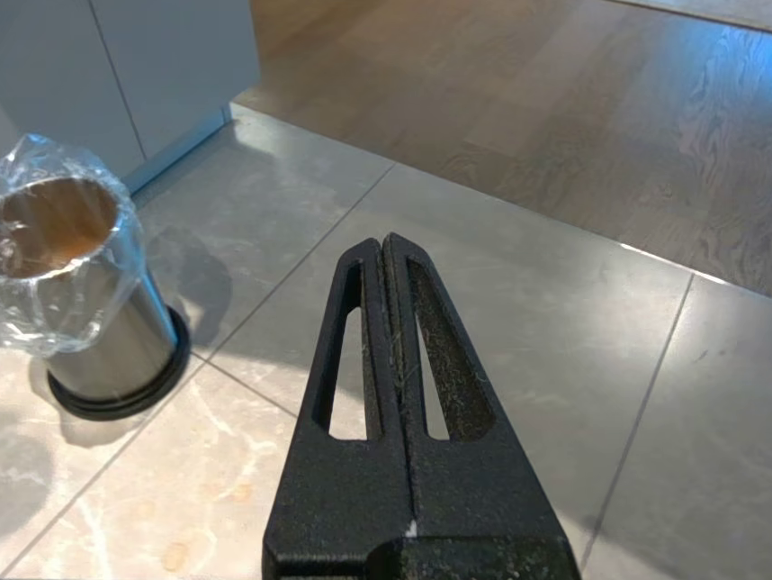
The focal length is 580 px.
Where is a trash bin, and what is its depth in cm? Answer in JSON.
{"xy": [56, 287], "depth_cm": 66.3}
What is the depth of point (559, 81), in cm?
138.8
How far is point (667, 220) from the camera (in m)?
1.07
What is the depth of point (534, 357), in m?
0.89
